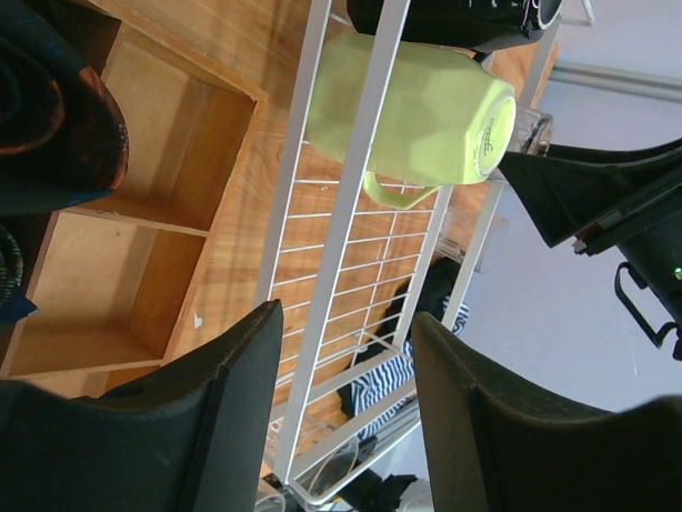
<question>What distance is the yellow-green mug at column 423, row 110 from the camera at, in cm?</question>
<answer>22.7 centimetres</answer>
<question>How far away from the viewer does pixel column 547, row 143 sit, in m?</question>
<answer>0.333 metres</answer>
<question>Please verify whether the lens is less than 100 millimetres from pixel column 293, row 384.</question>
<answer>No</answer>
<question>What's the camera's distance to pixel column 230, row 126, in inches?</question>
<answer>9.9 inches</answer>
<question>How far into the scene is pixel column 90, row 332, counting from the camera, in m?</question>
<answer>0.261 metres</answer>
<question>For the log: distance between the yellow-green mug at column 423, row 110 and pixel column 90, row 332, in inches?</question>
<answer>9.1 inches</answer>
